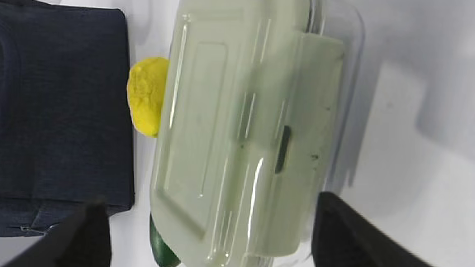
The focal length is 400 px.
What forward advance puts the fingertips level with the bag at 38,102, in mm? 254
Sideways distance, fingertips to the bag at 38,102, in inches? 5.9 left
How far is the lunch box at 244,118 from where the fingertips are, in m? 0.047
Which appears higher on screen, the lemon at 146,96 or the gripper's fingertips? The lemon at 146,96.
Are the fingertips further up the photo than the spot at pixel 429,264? Yes.
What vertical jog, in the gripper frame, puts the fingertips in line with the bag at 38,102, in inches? 2.0 down
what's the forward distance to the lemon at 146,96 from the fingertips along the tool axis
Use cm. 18.9
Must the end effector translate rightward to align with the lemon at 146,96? No.
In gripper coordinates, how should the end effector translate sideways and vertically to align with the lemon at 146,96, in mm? 43 left, 24 down
